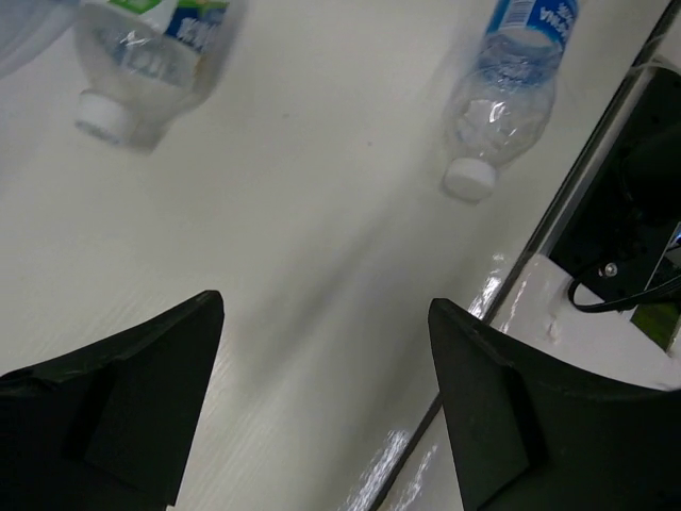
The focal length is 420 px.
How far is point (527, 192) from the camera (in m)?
0.312
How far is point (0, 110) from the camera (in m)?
0.267
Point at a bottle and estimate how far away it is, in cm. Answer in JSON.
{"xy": [497, 114], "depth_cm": 32.0}
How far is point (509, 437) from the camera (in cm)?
7.8
